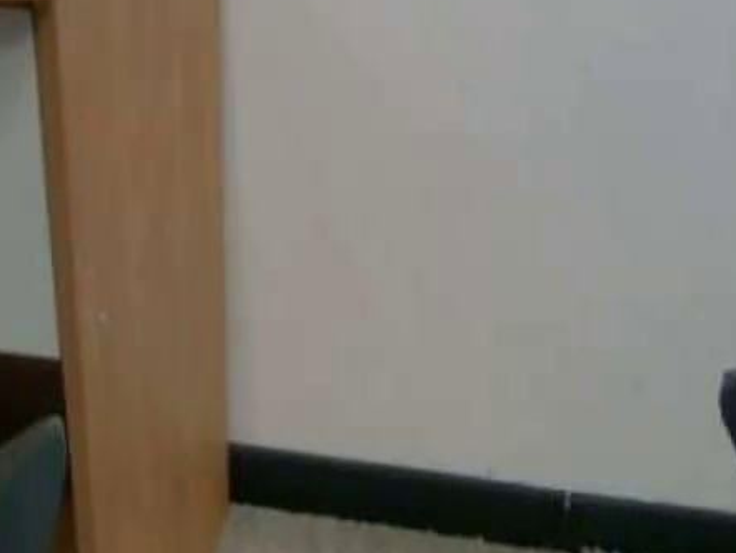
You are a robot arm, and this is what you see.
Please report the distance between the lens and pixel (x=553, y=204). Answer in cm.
74.7
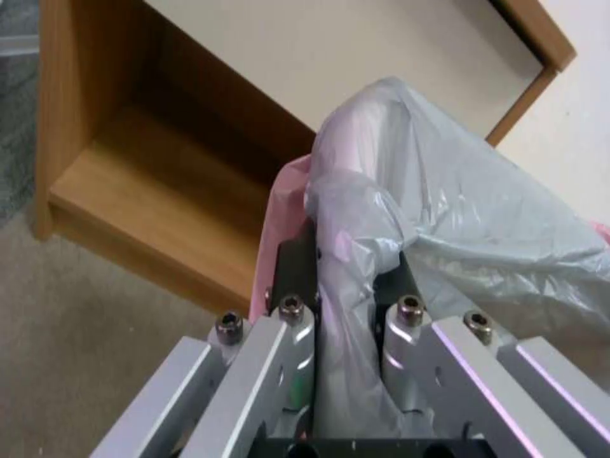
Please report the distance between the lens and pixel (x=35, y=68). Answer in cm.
49.1
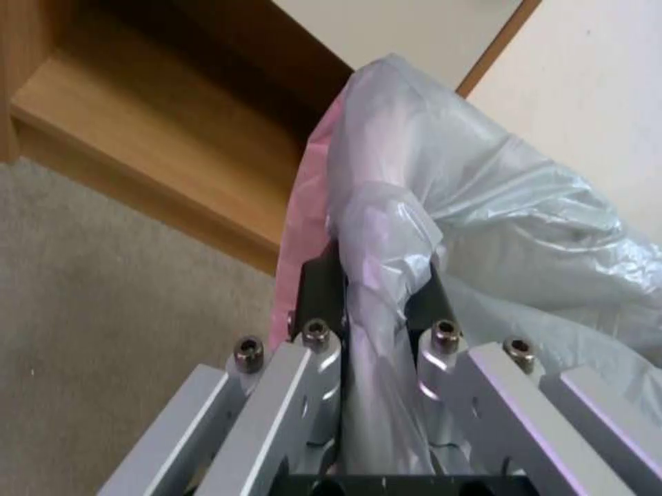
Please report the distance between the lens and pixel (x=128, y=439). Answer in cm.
33.0
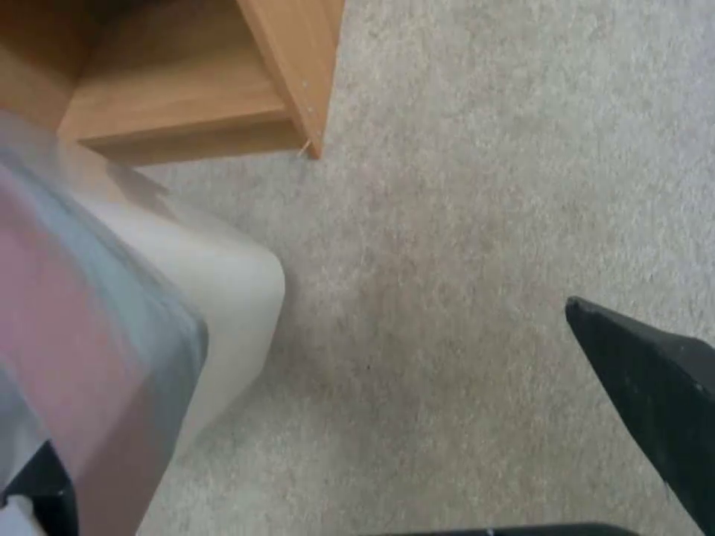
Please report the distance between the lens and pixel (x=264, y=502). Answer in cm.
35.2
